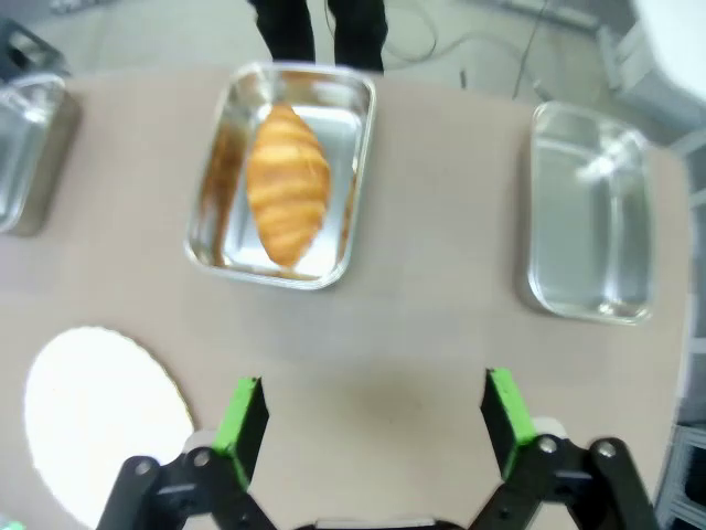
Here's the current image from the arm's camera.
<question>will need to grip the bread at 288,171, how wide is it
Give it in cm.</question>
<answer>I'd estimate 6.6 cm.</answer>
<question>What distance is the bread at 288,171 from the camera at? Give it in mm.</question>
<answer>The bread at 288,171 sits about 298 mm away.</answer>
